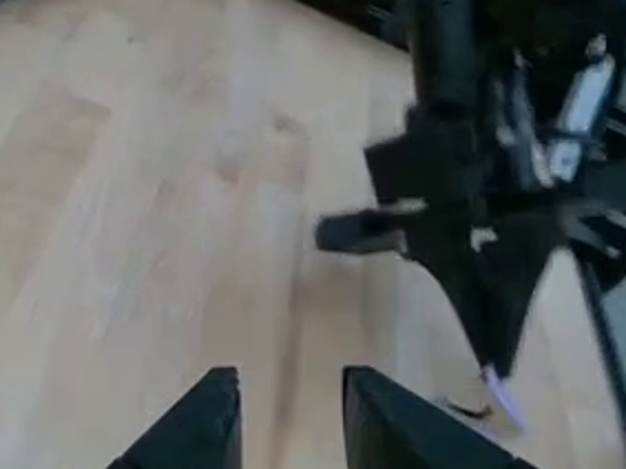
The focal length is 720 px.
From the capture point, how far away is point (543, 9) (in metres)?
0.341

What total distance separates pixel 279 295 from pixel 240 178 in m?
0.098

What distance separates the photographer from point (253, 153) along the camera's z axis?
498mm

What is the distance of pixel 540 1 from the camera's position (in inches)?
13.40

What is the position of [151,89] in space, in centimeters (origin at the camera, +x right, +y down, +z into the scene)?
(-11.4, -10.1, 49.6)

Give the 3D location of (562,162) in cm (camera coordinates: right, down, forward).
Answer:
(22.7, -6.5, 69.7)

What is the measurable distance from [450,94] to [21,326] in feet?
0.771

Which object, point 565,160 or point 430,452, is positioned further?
point 565,160

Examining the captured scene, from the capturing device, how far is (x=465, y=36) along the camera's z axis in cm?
36.9

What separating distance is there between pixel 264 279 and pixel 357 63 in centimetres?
31.7

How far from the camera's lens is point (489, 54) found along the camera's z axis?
0.369 m

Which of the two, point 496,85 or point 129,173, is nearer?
point 496,85

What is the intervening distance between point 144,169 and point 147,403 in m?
0.166

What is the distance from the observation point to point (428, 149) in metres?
0.337

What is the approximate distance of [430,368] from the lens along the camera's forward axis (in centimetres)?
43.0

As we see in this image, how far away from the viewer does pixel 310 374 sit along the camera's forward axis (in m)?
0.383

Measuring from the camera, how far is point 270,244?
44.1 centimetres

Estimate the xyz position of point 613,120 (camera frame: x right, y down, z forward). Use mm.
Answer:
(310, -118, 797)

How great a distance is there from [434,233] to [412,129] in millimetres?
55

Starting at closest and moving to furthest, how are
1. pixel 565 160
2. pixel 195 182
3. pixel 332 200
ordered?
pixel 195 182
pixel 332 200
pixel 565 160

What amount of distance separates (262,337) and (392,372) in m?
0.081

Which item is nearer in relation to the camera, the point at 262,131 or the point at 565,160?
the point at 262,131

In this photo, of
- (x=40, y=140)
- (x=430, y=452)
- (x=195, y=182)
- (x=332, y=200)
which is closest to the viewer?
(x=430, y=452)
